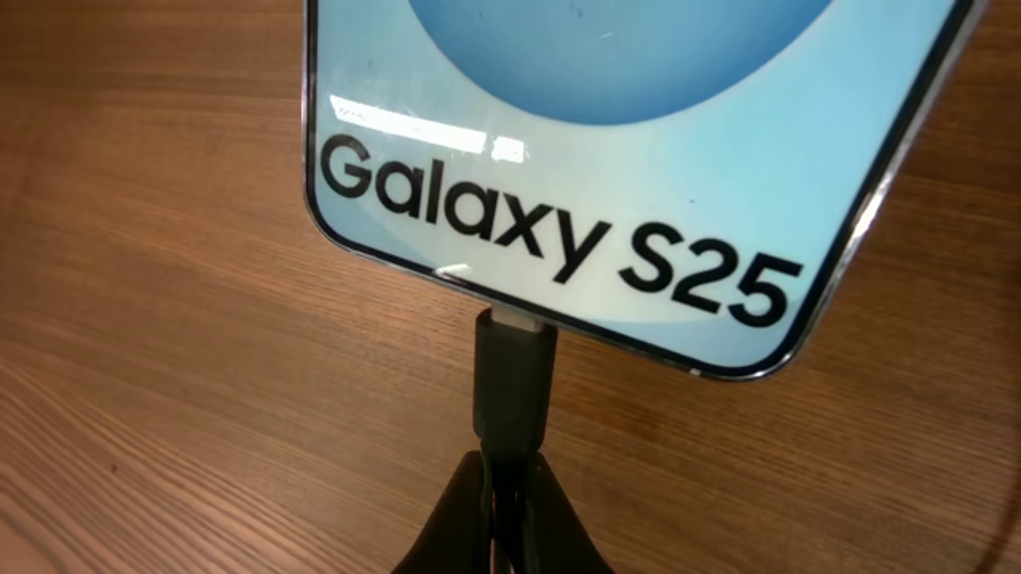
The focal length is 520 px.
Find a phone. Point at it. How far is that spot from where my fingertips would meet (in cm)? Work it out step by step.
Where the fingertips would meet: pixel (504, 475), depth ≈ 9.5 cm
Phone: pixel (614, 160), depth ≈ 6.0 cm
Ahead = object depth - fingertip depth = 6.0 - 9.5 = -3.5 cm
Right of the fingertips ≈ 1.3 cm
Down from the fingertips ≈ -4.9 cm
Straight-line distance = √(ahead² + right² + down²) = √((-3.5)² + 1.3² + (-4.9)²) = 6.2 cm
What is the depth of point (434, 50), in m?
0.063
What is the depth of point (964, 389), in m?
0.223
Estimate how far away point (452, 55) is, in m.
0.063
